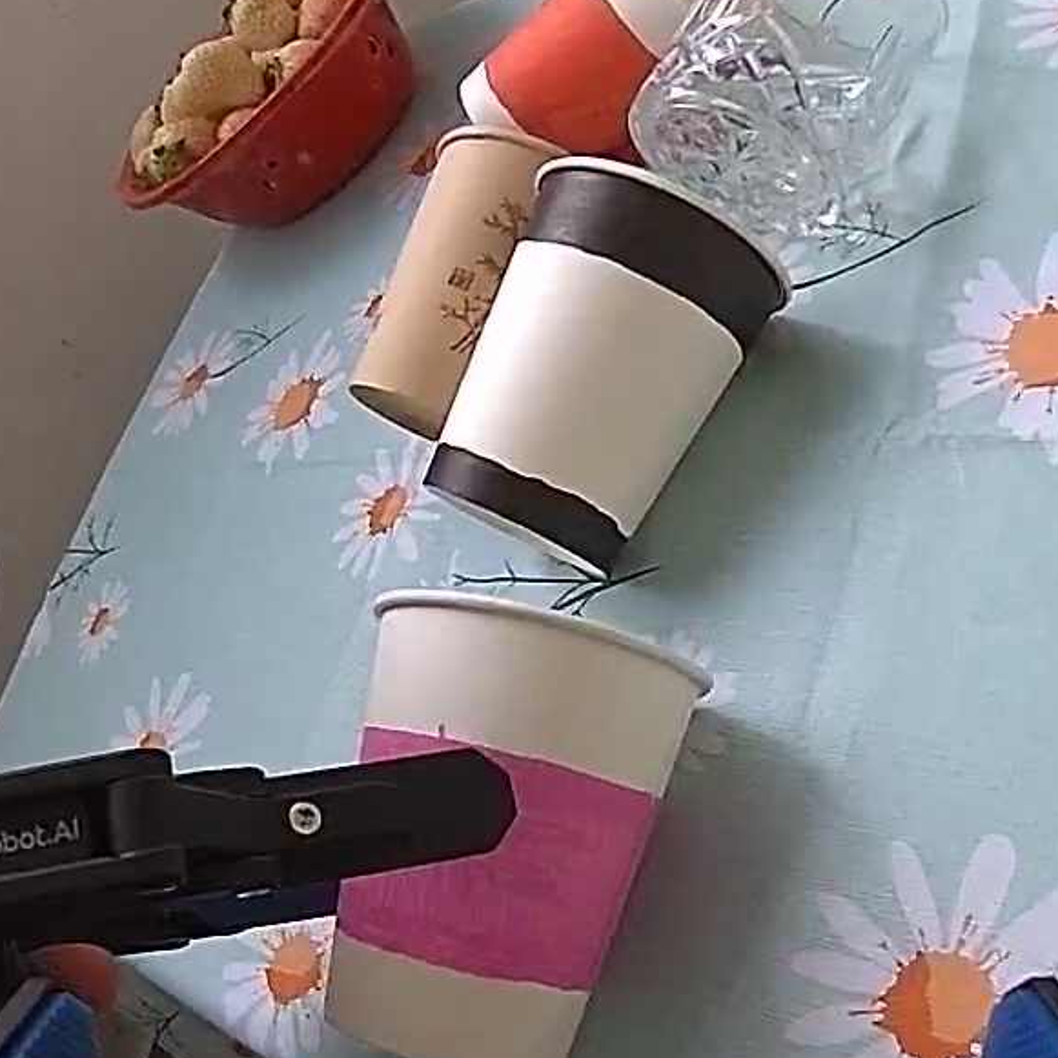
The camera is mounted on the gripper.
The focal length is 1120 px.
Give your best guess for how wide the black-banded white cup at (629, 314) is. Report lengths in millimetres.
Answer:
60 mm
For this image, determine the depth of the red cup at (558, 82). Report lengths in millimetres.
Answer:
342 mm
